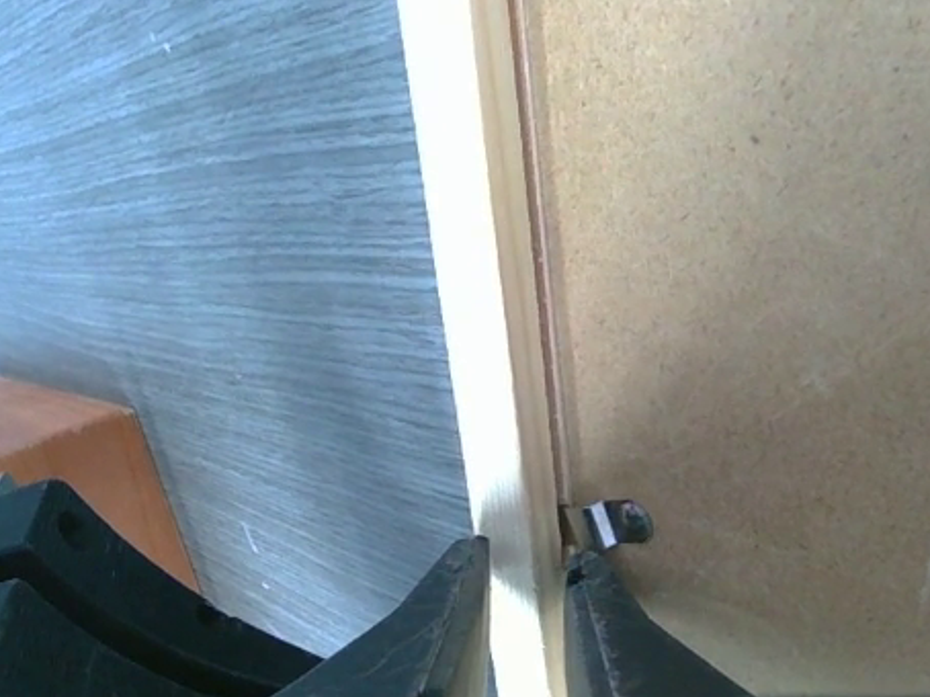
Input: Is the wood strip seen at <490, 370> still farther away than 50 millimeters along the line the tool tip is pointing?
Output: no
